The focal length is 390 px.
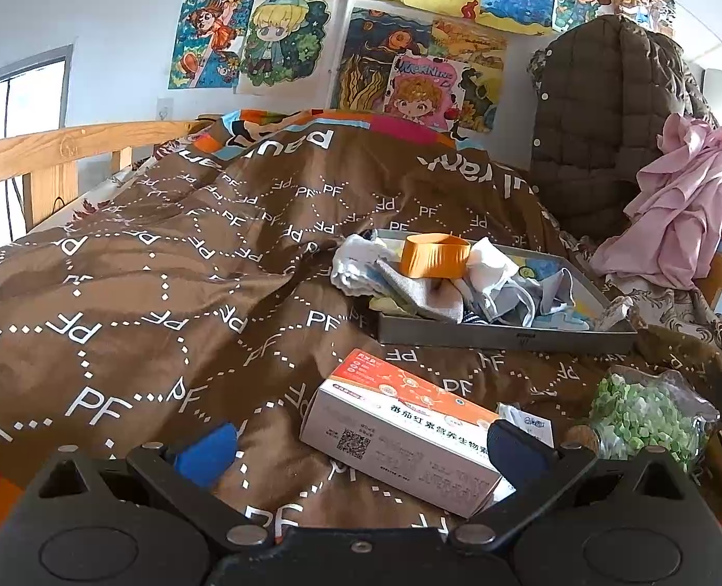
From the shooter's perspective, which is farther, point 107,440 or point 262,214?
point 262,214

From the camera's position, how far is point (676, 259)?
0.507 m

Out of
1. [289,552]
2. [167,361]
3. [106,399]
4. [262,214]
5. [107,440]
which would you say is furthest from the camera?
[262,214]

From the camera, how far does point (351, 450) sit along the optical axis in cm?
22.9

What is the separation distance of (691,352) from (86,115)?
177.6 cm

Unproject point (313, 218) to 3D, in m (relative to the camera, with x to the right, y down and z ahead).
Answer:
(-0.070, -0.111, 0.570)

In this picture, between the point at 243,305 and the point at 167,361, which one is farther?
the point at 243,305

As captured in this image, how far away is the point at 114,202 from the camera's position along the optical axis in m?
0.494

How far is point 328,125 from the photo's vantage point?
0.787m

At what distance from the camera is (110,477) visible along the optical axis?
72mm

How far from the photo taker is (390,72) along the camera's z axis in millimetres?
1086

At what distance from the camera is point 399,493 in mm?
220

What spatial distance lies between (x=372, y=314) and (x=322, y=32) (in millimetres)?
1044

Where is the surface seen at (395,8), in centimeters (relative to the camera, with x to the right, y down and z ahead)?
(10.8, -92.1, 99.8)

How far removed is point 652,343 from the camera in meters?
0.414

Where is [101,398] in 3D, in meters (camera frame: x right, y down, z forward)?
(-0.152, 0.057, 0.183)

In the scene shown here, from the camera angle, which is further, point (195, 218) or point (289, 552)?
point (195, 218)

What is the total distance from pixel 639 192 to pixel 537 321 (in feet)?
1.758

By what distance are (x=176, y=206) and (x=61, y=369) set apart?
12.62 inches

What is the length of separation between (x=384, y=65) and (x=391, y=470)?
1195 millimetres

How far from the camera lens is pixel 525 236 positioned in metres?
0.681

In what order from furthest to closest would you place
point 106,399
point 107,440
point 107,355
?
point 107,355
point 106,399
point 107,440

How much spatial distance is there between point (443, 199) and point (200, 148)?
572mm
